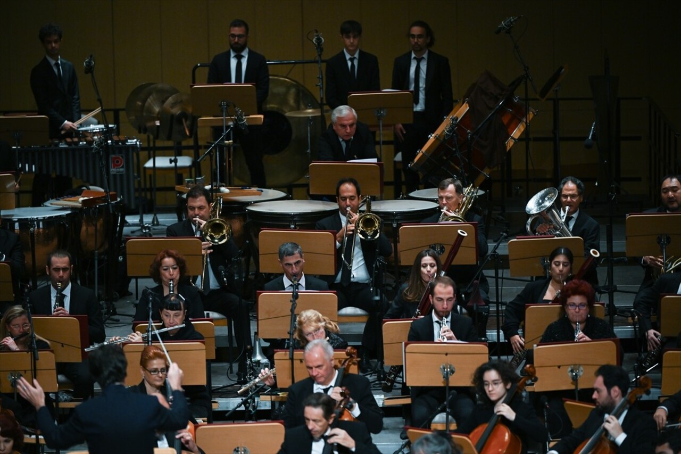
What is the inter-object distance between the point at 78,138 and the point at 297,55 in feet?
21.7

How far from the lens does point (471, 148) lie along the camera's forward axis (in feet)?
56.8

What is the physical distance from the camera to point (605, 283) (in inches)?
628

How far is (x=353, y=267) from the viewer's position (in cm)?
1479

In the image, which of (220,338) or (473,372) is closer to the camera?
(473,372)

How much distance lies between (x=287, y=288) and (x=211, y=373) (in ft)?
2.55

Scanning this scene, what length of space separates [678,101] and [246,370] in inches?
455

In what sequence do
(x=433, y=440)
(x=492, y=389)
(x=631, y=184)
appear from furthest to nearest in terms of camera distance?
(x=631, y=184), (x=492, y=389), (x=433, y=440)

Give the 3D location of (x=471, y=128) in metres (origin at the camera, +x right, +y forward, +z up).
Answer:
(1.07, 17.33, 0.81)

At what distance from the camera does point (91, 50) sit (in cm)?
2398

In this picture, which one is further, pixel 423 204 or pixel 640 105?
pixel 640 105

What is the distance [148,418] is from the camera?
9422 millimetres

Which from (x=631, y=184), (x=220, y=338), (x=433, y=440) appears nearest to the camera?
(x=433, y=440)

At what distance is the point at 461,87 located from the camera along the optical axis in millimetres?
24281

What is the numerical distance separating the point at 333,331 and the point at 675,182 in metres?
3.11

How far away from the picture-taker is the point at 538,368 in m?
11.8

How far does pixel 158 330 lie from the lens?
1215cm

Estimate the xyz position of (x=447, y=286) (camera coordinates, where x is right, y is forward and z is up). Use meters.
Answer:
(0.63, 12.44, -0.35)

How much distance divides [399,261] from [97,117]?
9.16m

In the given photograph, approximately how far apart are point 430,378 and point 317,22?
1285cm

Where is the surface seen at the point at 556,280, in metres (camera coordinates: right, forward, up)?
(1.37, 13.38, -0.34)

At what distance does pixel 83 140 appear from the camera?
1784 cm

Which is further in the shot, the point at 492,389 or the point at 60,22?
the point at 60,22
